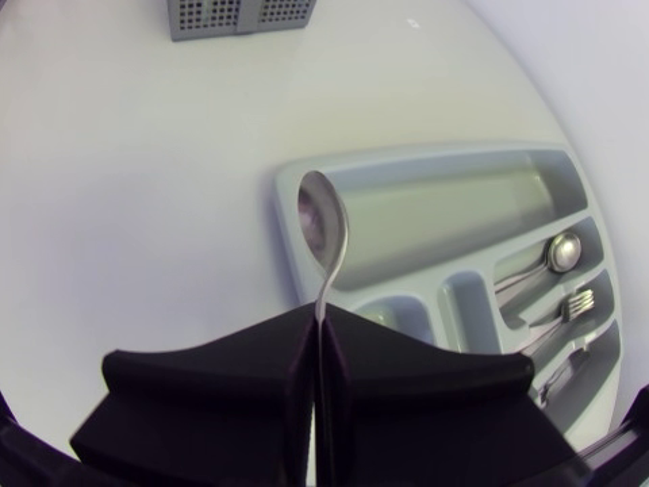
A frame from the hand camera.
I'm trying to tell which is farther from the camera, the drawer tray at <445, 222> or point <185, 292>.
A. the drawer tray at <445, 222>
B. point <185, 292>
A
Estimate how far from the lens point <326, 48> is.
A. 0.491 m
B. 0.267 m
B
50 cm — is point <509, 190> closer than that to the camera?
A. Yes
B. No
A
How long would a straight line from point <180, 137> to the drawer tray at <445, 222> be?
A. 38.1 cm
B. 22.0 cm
B
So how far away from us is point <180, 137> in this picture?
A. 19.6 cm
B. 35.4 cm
A
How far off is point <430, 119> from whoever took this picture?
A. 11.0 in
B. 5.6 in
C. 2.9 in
A
